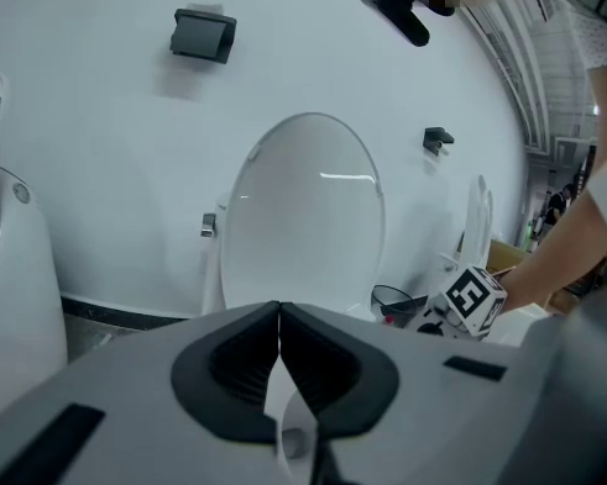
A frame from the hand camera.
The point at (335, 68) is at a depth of 51 cm.
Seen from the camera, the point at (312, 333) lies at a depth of 9 cm.
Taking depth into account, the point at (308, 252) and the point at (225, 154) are 39 cm apart.
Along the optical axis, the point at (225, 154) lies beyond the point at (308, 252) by 12 cm.
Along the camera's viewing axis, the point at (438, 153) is 87 cm out.
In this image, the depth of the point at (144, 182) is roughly 41 cm.
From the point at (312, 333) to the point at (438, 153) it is 121 cm.
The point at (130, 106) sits 31 cm from the camera.
